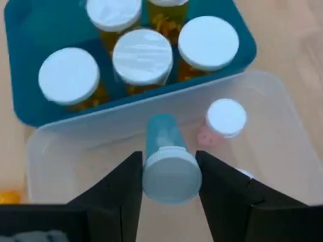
- pixel 61,122 further from lens than the slim teal white-capped bottle @ 166,158
Yes or no?
- yes
- pixel 42,148 further from lens than pixel 319,81
Yes or no?
- no
- pixel 131,25 further from lens than pixel 97,114
Yes or no?
- yes
- Checking: how far is the slim teal white-capped bottle @ 166,158 from pixel 319,81? No need to be exact. Say it as you would aloud.
- twenty-two centimetres
- What distance is pixel 91,177 from the camera at? No need to be exact. Say it as you would aloud.
- twenty centimetres
- Distance, pixel 267,104 to pixel 42,148? No need to be exact. Say it as you would aloud.
- twenty-one centimetres
- Let me check the distance from pixel 91,177 to pixel 131,25. No need to be exact. Say it as you would aloud.
- fourteen centimetres
- Find the depth of pixel 267,104. No need to be exact. Say it as you would aloud.
- twenty-two centimetres
